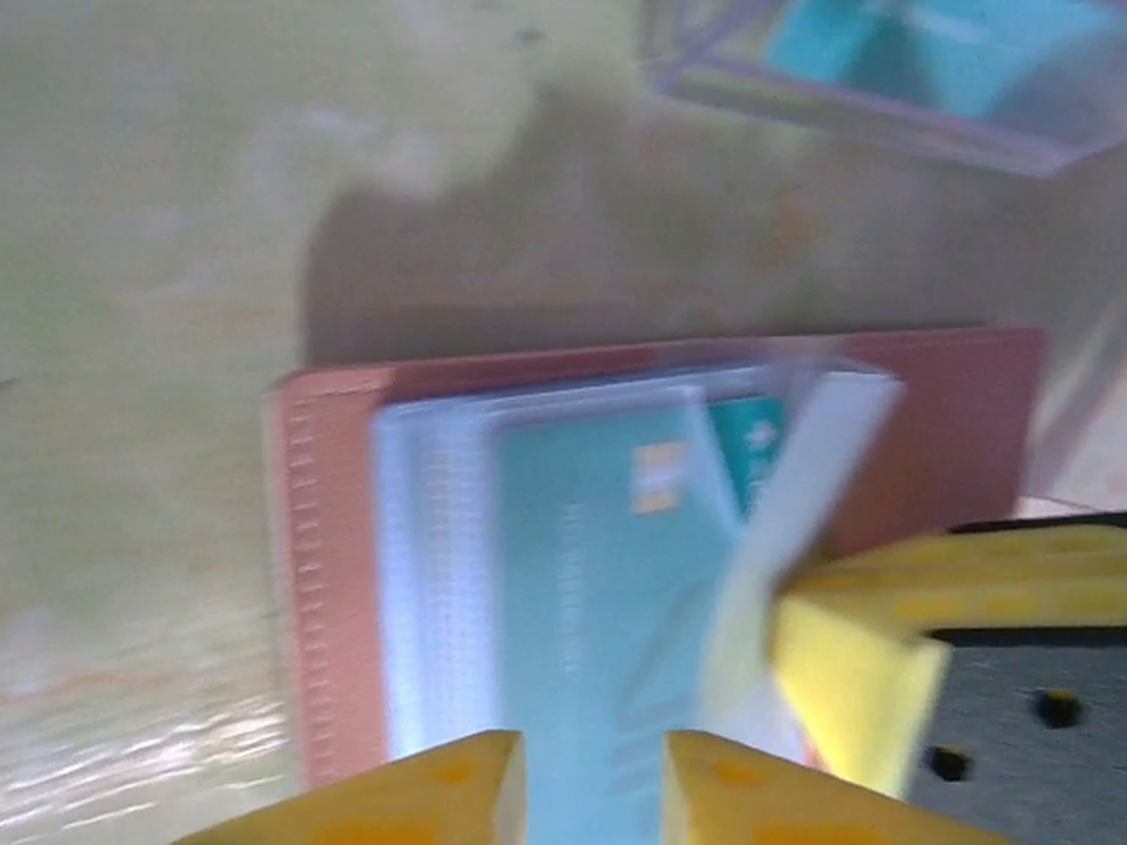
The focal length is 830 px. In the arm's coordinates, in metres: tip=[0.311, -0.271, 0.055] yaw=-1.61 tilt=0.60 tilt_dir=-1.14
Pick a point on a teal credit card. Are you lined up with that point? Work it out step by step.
Teal credit card: pixel (583, 568)
Where the gripper would land if it went straight down: (487, 624)
Gap right in the picture ≈ 0.016 m
Gap up in the picture ≈ 0.007 m
Picture right, in the arm's axes = (cos(yaw), sin(yaw)) = (cos(-1.61), sin(-1.61)) = (-0.039, -0.999)
Picture up, in the arm's axes = (-sin(yaw), cos(yaw)) = (0.999, -0.039)
Move = gap right × picture right + gap up × picture up = 0.016 × (-0.039, -0.999) + 0.007 × (0.999, -0.039) = (0.006, -0.016) m
Goal = tip + move = (0.311, -0.271) + (0.006, -0.016) = (0.317, -0.287) m
Length of the move = √(0.006² + (-0.016)²) = 0.017 m
Lined up (within 0.02 m)? 0.017 < 0.02, so yes
